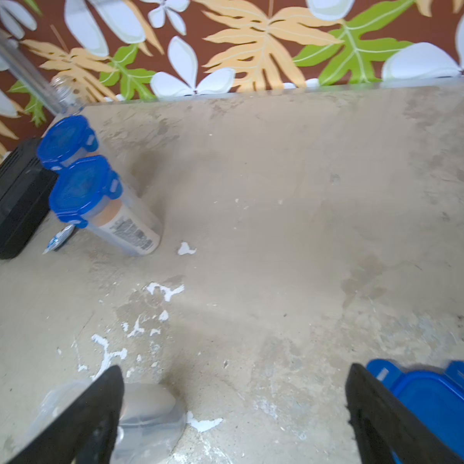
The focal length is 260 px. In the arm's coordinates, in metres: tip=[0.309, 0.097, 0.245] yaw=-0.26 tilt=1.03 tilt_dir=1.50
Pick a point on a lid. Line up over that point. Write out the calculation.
Lid: pixel (441, 405)
Where the gripper would land: (294, 393)
Gap right in the image ≈ 0.136 m
Gap up in the image ≈ -0.008 m
Image right, in the arm's axes = (cos(yaw), sin(yaw)) = (cos(-0.26), sin(-0.26)) = (0.966, -0.257)
Image up, in the arm's axes = (-sin(yaw), cos(yaw)) = (0.257, 0.966)
Move = gap right × image right + gap up × image up = 0.136 × (0.966, -0.257) + (-0.008) × (0.257, 0.966) = (0.129, -0.043) m
Goal = tip + move = (0.309, 0.097) + (0.129, -0.043) = (0.438, 0.054) m
Distance to move = √(0.129² + (-0.043)²) = 0.136 m
Lined up to begin with (within 0.02 m)? 0.136 ≥ 0.02, so no
